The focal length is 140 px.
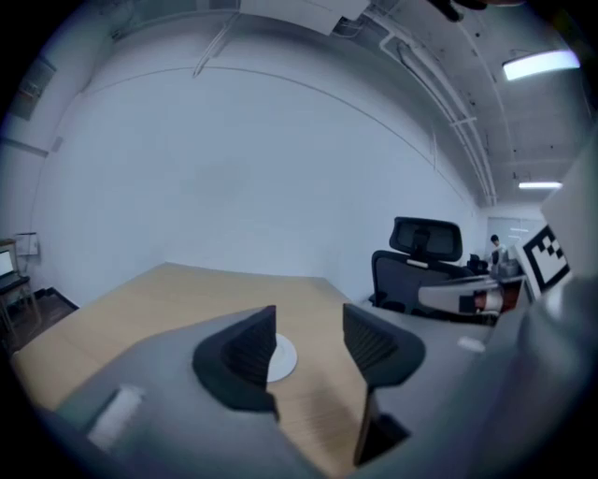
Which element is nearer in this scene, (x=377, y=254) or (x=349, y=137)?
(x=377, y=254)

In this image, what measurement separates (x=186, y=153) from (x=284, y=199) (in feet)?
2.13

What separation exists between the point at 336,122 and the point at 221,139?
0.84 meters

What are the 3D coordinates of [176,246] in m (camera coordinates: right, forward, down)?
(-0.695, 0.624, 0.046)

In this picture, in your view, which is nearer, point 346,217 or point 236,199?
point 236,199

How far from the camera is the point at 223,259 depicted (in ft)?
2.36

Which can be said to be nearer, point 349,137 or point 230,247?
point 230,247

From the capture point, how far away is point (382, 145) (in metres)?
1.05

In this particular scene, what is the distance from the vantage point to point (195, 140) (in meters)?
0.61

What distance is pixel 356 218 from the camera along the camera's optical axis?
995mm

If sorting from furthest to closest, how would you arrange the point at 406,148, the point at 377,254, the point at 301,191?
1. the point at 406,148
2. the point at 301,191
3. the point at 377,254

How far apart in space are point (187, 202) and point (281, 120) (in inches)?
30.50

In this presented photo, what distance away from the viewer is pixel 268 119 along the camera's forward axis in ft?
2.42

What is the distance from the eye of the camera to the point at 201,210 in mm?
661

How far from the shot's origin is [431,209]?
1370mm

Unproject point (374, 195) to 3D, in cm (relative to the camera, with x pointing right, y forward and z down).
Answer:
(57.9, 104.0, -34.8)

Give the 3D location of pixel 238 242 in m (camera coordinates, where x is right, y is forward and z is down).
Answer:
(-0.353, 0.743, 0.026)

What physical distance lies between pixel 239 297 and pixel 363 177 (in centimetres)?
112.0

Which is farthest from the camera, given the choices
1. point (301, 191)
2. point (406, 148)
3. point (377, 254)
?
point (406, 148)

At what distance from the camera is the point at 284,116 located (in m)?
0.77

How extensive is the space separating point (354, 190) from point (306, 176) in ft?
1.25

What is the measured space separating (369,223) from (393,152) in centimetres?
79.8

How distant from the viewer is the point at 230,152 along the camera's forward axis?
686 millimetres
